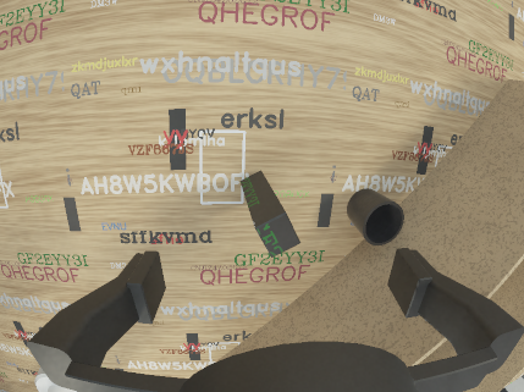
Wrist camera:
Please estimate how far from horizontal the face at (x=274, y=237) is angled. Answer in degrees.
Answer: Approx. 0 degrees.
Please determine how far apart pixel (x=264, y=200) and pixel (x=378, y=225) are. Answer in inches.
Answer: Approx. 4.5 in.
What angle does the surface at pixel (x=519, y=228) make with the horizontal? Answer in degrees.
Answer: Approx. 90 degrees.
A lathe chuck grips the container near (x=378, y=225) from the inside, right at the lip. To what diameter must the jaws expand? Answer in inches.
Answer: Approx. 1.2 in.
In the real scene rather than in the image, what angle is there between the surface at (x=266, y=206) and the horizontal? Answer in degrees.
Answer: Approx. 90 degrees.
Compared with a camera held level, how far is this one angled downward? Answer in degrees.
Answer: Approx. 68 degrees.
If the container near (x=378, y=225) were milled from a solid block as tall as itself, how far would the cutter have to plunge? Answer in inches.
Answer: Approx. 1.0 in.
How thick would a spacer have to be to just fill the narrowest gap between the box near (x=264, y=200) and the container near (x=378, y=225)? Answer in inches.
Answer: Approx. 2.3 in.
